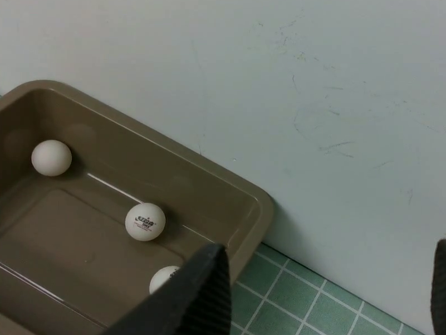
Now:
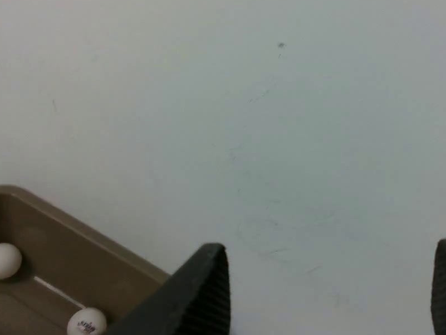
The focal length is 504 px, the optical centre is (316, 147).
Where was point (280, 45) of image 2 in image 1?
out of view
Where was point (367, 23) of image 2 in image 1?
out of view
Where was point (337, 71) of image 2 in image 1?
out of view
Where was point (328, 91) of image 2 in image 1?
out of view
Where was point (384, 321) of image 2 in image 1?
out of view
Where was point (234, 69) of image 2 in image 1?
out of view
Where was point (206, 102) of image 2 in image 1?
out of view
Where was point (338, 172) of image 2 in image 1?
out of view
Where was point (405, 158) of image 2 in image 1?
out of view
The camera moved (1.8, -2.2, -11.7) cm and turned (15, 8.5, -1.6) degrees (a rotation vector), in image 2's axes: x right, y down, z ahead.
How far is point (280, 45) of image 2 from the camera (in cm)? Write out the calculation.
Match in image 1: out of view, so can't triangulate
Estimated depth: about 40.5 cm
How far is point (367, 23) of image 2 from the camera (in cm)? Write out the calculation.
Match in image 1: out of view, so can't triangulate
Estimated depth: about 37.2 cm
